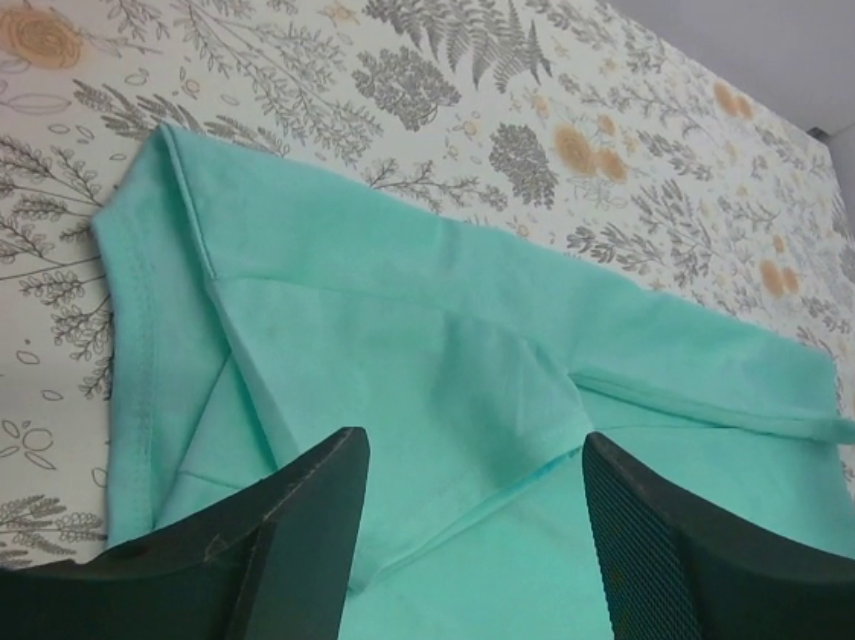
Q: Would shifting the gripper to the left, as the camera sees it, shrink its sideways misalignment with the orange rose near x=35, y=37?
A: Yes
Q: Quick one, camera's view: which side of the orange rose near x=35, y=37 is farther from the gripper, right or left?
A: Left
